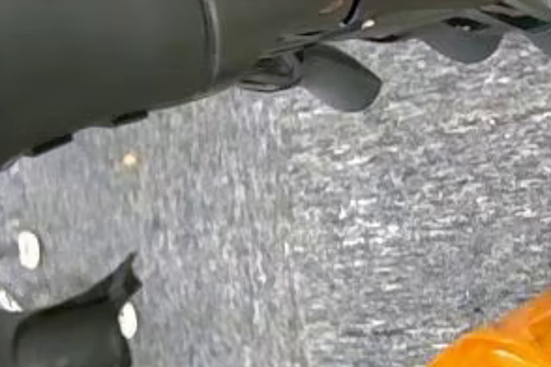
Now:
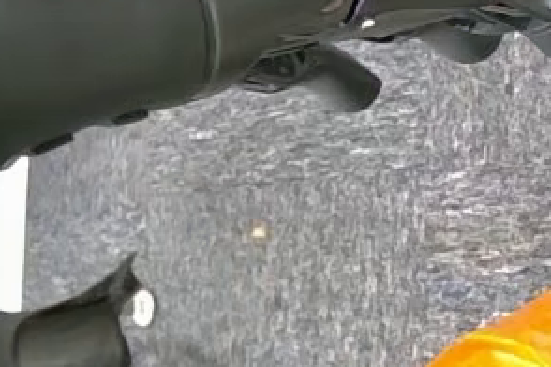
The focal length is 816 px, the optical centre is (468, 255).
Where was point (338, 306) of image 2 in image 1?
[212, 217]
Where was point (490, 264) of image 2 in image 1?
[342, 158]
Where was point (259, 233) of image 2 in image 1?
[130, 160]
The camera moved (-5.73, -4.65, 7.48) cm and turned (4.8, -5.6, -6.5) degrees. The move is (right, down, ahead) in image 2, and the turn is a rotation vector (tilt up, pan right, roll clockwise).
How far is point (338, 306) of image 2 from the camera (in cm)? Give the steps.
In image 1: (212, 217)
Lens distortion: small
With the camera's turn undone = (212, 217) rotated by (-4.8, 5.6, 6.5) degrees = (299, 262)
Shift in y = 262 - 306 = -44 px
Pixels from centre = 262 - 255 = 7 px
Depth = (focal length * move down - pixels from centre * move ahead) / shift = (816 * (-4.65) - 7 * 7.48) / (-44) = (-3794.4 - 52.36) / (-44) = -3846.76 / (-44) = 87.4 cm
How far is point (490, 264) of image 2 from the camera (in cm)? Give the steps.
In image 1: (342, 158)
Lens distortion: small
With the camera's turn undone = (342, 158) rotated by (-4.8, 5.6, 6.5) degrees = (431, 218)
Shift in x = 431 - 490 = -59 px
Pixels from centre = 431 - 468 = -37 px
Depth = (focal length * move right - pixels from centre * move ahead) / shift = (816 * (-5.73) - (-37) * 7.48) / (-59) = (-4675.68 - (-276.76)) / (-59) = -4398.92 / (-59) = 74.6 cm
